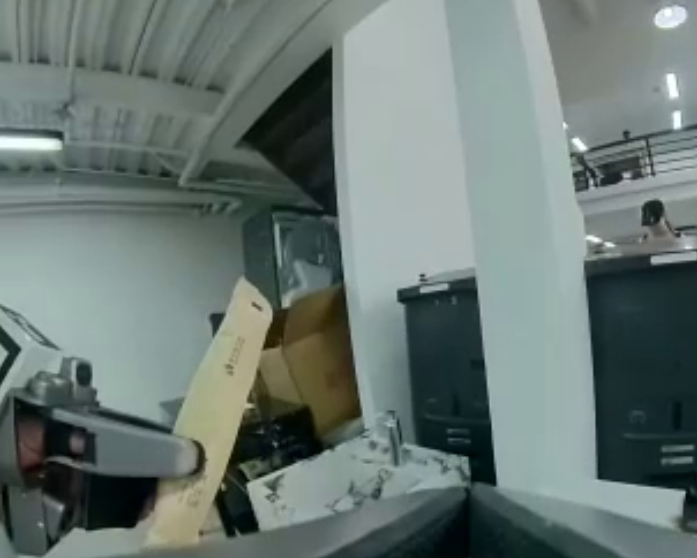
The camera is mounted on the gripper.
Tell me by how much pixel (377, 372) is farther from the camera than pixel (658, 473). Depth difference is 92 centimetres.
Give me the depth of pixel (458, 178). It's roughly 203 centimetres from the lens.
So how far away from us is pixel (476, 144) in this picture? Around 80 centimetres.
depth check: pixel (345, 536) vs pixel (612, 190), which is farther That's pixel (612, 190).
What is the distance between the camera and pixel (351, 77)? The depth is 169 centimetres.
